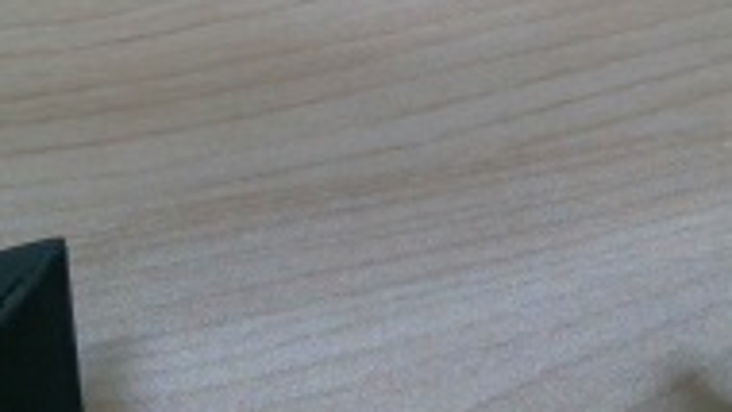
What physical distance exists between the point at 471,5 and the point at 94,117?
7.2 cm

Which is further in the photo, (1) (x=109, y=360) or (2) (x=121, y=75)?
(2) (x=121, y=75)

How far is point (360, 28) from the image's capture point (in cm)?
15.5

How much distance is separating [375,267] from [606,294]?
0.036 metres

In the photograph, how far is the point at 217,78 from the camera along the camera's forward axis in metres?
0.149

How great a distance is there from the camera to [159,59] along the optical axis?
0.150m

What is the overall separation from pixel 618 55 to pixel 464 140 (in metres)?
0.035

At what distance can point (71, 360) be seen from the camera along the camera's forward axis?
0.303 feet

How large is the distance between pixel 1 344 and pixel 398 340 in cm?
6.3

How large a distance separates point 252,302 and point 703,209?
0.076m

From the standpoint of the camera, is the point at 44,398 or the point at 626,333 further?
the point at 626,333

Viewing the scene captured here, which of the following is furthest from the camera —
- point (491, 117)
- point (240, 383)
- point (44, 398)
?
point (491, 117)

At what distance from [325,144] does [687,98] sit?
0.214 ft

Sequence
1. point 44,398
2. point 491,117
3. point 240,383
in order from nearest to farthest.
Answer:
point 44,398, point 240,383, point 491,117

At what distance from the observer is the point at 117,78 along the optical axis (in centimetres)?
14.8

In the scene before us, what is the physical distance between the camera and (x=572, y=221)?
0.452 ft

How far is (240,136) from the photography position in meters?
0.143

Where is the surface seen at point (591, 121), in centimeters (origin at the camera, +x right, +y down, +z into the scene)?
(3.9, -1.5, 14.8)

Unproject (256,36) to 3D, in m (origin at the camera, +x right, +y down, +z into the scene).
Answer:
(-0.020, -0.031, 0.154)

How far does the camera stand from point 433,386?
0.123 meters

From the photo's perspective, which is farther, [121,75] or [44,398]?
[121,75]

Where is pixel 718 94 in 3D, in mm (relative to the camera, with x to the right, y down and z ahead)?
(63, -20, 152)

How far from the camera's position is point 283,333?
0.126 meters
